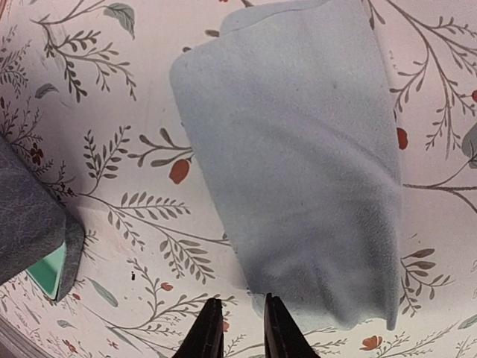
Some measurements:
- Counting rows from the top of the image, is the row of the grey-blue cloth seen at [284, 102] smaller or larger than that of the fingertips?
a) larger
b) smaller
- b
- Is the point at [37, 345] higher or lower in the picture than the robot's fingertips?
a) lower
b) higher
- a
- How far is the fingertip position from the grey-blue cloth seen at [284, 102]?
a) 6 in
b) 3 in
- b
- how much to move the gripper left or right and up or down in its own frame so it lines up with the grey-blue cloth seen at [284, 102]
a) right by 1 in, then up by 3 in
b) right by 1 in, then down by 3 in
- a
